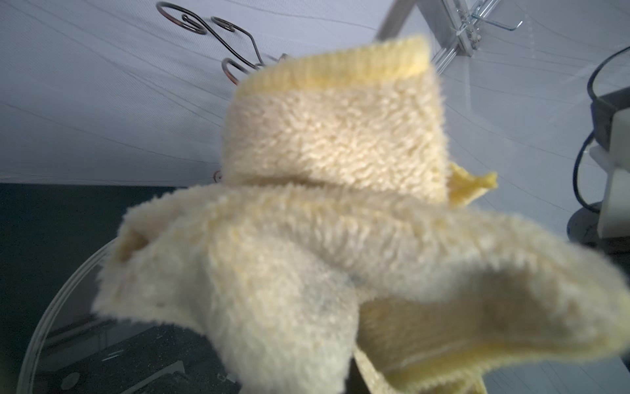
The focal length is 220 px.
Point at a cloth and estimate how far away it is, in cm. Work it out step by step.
Pixel: (294, 302)
Opposite edges: (361, 48), (361, 372)
Size in the image = 372 − 48 = 324 px
Physical size ≈ 8.3 cm
Distance from the camera = focal length × physical size / size in the image = 220 × 8.3 / 324 = 5.6 cm
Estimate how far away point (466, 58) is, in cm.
62.5
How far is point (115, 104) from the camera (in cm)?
33.3
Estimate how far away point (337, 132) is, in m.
0.053
